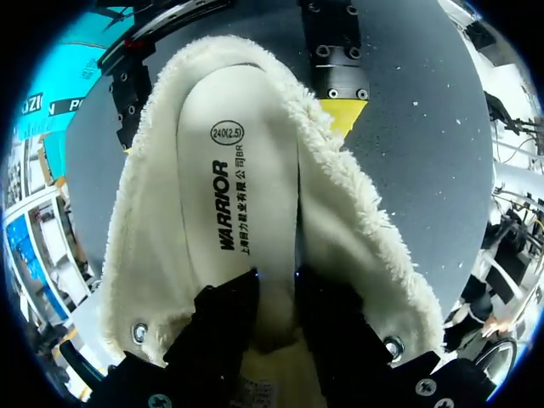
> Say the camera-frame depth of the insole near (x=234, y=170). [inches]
I'd say 3.2 in.
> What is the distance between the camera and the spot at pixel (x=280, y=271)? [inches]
Depth: 3.8 in.
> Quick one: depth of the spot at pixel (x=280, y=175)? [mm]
That's 80 mm.
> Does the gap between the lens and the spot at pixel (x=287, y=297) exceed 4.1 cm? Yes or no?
yes
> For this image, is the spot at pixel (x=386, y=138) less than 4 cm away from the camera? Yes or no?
no
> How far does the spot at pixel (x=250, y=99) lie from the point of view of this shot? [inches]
2.7 in.
